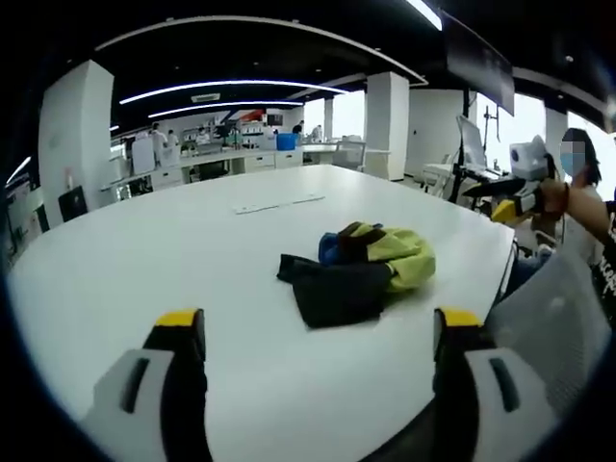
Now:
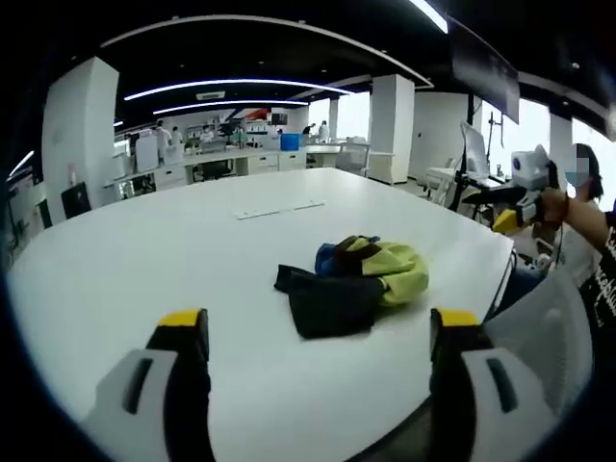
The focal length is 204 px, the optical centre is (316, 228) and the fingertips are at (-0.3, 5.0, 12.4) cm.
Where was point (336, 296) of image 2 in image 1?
[342, 283]
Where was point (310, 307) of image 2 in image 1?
[315, 296]
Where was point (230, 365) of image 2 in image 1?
[230, 361]
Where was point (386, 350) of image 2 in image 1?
[395, 339]
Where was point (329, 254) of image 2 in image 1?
[333, 243]
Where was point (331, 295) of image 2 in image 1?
[336, 282]
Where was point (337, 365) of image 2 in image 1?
[346, 355]
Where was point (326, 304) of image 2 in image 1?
[332, 292]
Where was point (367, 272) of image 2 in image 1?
[373, 258]
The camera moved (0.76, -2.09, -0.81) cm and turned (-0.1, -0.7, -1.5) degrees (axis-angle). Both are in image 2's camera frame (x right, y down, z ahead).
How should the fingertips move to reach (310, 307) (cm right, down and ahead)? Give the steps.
Same point in image 1: (315, 296)
Lens distortion: too large to triangulate
Depth by eye ≈ 27.1 cm
Right of the camera ≈ -0.9 cm
Down from the camera ≈ 11.2 cm
Offset = (right, down, depth) - fingertips = (-0.9, 11.2, 27.1) - (-0.3, 5.0, 12.4) = (-0.6, 6.2, 14.7) cm
Between the fingers? no
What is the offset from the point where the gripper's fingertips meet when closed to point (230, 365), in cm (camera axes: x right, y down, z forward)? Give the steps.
Same point in image 1: (230, 361)
Lens distortion: too large to triangulate
Depth by eye ≈ 18.6 cm
Right of the camera ≈ -10.3 cm
Down from the camera ≈ 16.4 cm
Offset = (right, down, depth) - fingertips = (-10.3, 16.4, 18.6) - (-0.3, 5.0, 12.4) = (-10.0, 11.4, 6.2) cm
Between the fingers? no
